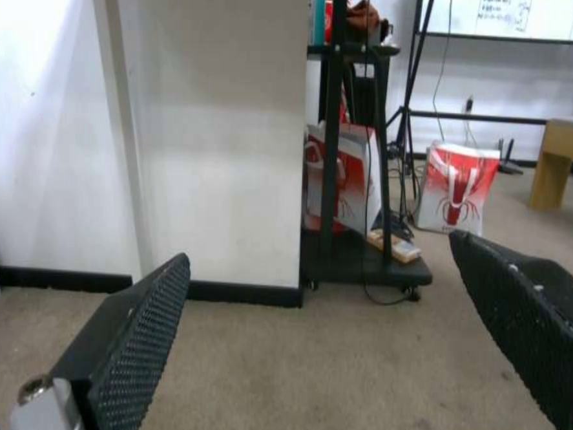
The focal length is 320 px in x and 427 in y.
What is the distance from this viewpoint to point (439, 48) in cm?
264.1

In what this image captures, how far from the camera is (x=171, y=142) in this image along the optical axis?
83.5cm

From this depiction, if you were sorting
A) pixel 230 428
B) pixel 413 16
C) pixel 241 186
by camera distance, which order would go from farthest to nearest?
1. pixel 413 16
2. pixel 241 186
3. pixel 230 428

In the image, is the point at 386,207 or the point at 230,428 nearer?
the point at 230,428

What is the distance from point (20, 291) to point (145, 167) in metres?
0.52

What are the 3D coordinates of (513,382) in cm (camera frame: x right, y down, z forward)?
(54.4, 30.1, 72.8)

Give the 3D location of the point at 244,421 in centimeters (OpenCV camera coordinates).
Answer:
(-8.3, 31.3, 62.6)

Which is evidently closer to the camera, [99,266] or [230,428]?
[230,428]

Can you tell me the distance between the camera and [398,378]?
0.73 meters

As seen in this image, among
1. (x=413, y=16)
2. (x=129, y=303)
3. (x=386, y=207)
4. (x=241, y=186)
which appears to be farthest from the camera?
(x=413, y=16)

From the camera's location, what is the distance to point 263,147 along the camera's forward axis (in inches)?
32.61

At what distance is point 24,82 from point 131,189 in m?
0.36

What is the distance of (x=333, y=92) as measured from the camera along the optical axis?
0.90 m

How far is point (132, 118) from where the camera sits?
0.81 metres

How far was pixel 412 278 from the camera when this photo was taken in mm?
967

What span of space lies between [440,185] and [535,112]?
2.09 m

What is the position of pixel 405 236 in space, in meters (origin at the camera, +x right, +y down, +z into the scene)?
(0.459, 0.065, 1.197)

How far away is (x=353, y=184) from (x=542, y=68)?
2.69 metres

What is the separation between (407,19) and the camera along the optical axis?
8.249 ft

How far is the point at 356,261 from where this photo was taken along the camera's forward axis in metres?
1.02

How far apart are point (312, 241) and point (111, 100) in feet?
2.25

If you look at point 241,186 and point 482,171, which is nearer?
point 241,186

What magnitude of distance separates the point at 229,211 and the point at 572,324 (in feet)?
2.75
